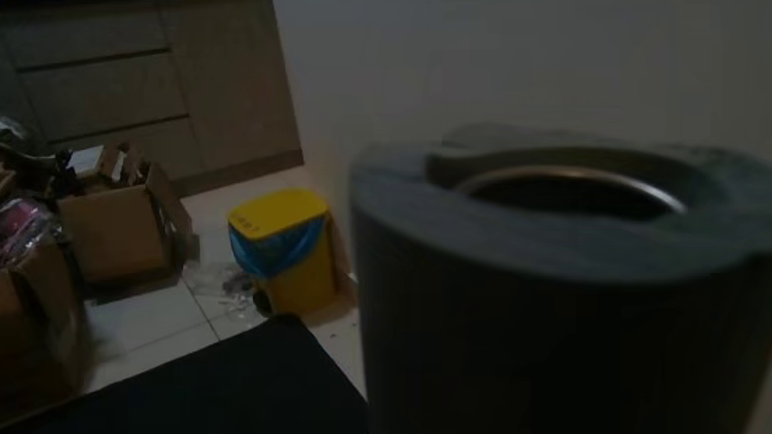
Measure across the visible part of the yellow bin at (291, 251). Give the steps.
Real span ~ 22.2 cm
Edges: (236, 257), (329, 248)
Span in pixels = sqrt((329 - 236)**2 + (257 - 248)**2) = 93 px
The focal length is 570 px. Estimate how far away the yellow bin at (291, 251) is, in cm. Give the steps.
Distance = focal length * real span / span in pixels = 570 * 22.2 / 93 = 136.1 cm
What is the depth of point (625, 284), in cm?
8.4
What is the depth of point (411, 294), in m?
0.109
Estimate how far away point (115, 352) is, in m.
1.335
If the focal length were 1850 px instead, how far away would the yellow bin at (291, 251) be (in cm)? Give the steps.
Distance = focal length * real span / span in pixels = 1850 * 22.2 / 93 = 441.6 cm
